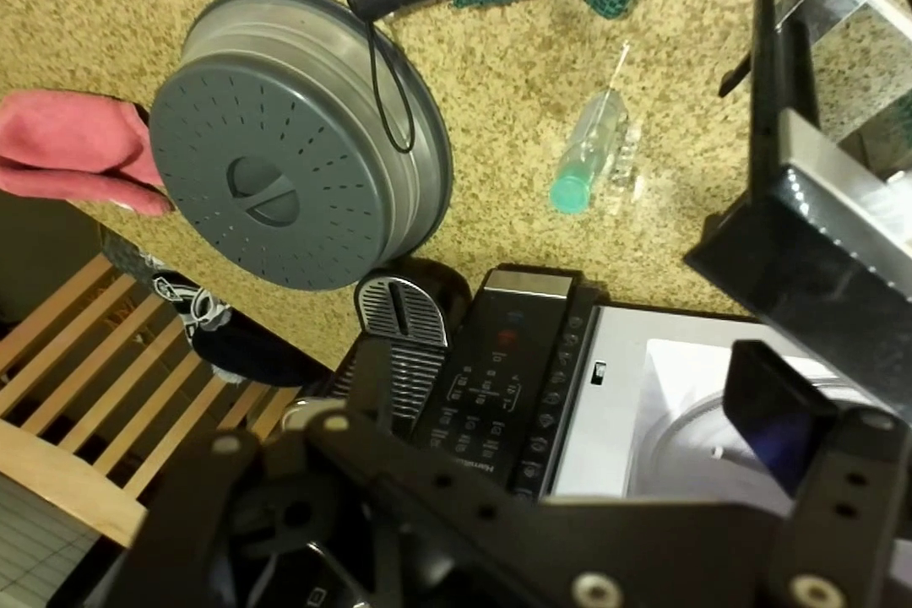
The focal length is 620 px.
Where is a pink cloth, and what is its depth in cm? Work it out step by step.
Pixel: (73, 144)
Endpoints: (71, 201), (87, 94)
Size in pixels = sqrt((87 - 71)**2 + (201 - 94)**2) = 108 px
Real size ~ 11.2 cm
Depth = focal length * real size / size in pixels = 620 * 11.2 / 108 = 64.3 cm
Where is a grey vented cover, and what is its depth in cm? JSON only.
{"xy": [301, 161], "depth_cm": 46.0}
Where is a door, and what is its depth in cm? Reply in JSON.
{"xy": [857, 279], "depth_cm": 14.2}
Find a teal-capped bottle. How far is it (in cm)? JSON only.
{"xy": [583, 161], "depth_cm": 36.8}
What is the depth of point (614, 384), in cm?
46.9
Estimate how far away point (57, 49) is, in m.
0.586
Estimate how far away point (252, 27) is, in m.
0.450
